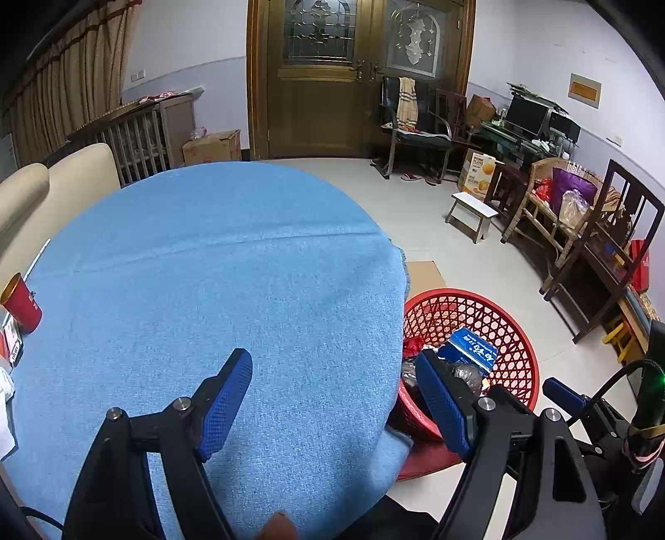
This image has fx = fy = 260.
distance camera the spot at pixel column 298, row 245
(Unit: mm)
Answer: Somewhere near 338 mm.
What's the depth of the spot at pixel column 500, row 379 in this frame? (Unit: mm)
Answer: 336 mm, roughly.
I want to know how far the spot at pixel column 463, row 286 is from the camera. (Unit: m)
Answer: Close to 1.188 m.
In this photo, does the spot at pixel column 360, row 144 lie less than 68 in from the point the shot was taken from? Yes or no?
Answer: no
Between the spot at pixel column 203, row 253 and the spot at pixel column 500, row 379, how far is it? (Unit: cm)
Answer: Best guess: 50.1 cm.
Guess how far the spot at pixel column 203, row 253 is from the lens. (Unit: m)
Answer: Roughly 0.319 m.
